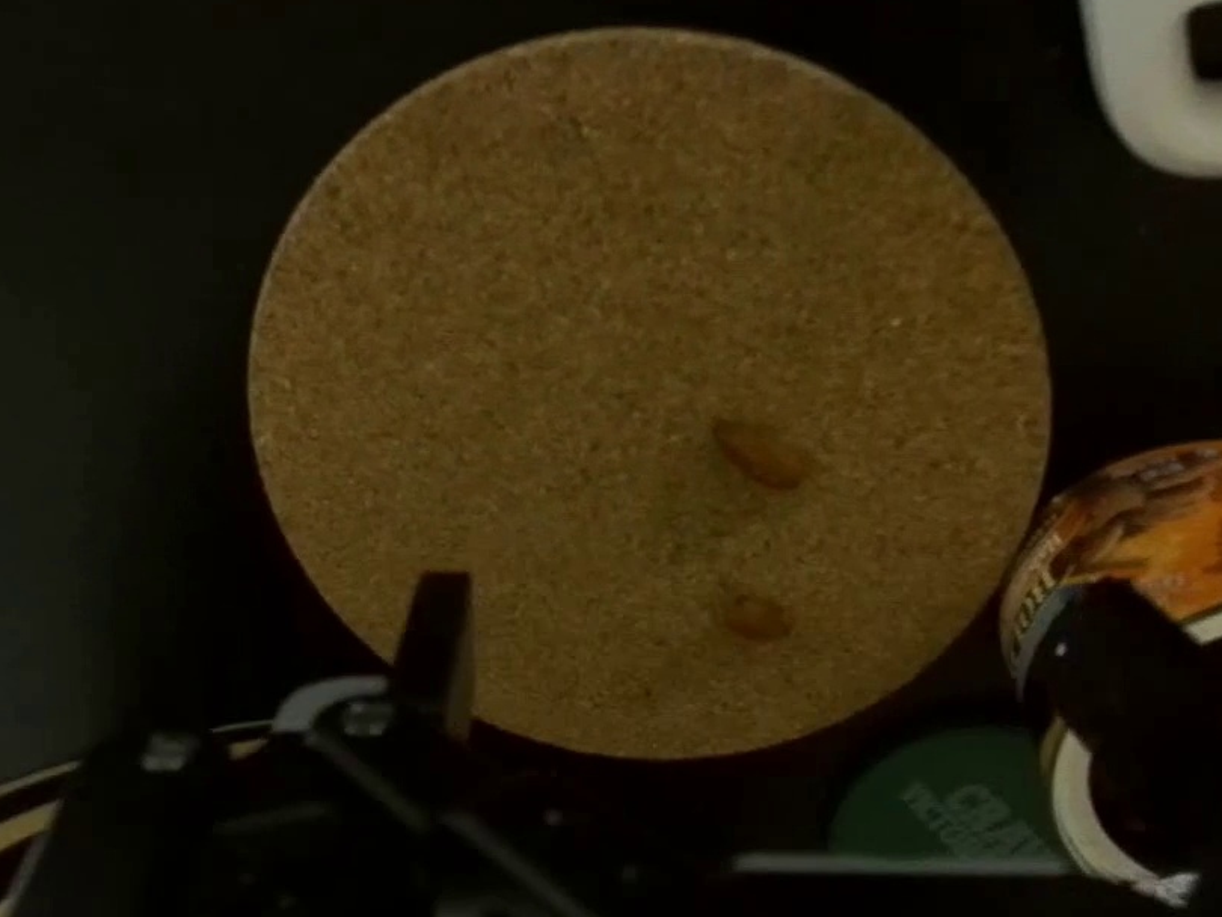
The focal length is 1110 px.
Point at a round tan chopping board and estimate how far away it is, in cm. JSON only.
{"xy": [641, 240], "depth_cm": 22.6}
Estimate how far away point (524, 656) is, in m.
0.284
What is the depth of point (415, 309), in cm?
24.1
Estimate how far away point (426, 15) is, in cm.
21.7
